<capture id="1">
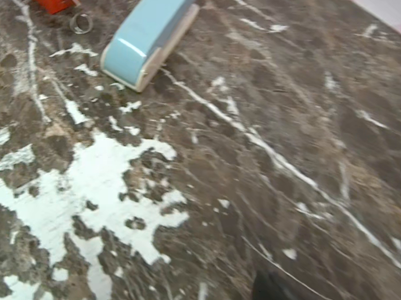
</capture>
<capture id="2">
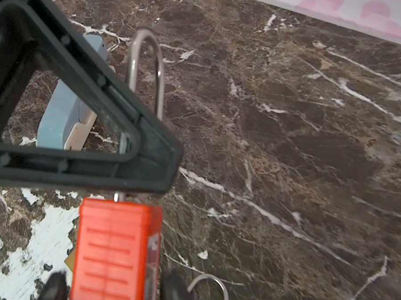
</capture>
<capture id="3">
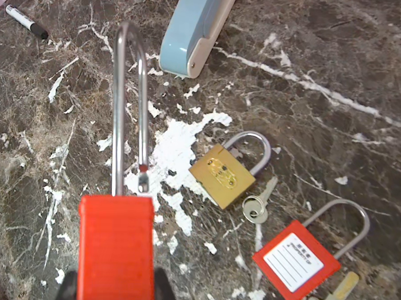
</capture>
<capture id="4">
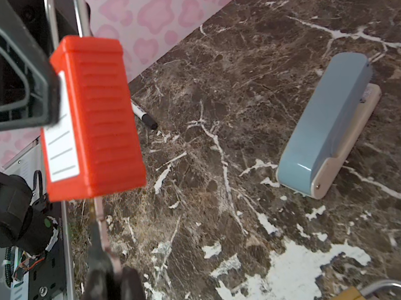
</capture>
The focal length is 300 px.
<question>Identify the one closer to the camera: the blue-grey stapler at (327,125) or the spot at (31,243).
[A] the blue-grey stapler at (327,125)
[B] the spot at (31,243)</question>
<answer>A</answer>
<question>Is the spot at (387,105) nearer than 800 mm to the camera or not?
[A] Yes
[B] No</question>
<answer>A</answer>
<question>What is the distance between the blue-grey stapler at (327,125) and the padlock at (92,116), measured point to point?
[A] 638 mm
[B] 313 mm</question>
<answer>B</answer>
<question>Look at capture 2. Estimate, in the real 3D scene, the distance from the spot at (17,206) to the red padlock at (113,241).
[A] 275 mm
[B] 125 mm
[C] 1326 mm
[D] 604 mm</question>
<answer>A</answer>
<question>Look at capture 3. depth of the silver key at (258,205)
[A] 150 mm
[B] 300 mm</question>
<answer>B</answer>
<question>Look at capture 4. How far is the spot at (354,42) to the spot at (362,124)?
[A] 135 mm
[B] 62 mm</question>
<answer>A</answer>
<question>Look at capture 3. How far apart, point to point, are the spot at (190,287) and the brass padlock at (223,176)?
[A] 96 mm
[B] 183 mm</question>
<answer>A</answer>
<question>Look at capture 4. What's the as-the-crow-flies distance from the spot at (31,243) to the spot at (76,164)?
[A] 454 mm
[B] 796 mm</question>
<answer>A</answer>
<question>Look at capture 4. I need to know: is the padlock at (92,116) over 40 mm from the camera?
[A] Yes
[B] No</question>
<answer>A</answer>
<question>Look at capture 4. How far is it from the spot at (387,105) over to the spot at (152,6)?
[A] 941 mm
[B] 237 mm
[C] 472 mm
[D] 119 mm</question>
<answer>C</answer>
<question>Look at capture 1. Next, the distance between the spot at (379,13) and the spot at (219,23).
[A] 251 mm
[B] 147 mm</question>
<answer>A</answer>
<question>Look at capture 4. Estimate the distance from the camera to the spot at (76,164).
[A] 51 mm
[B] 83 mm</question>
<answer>B</answer>
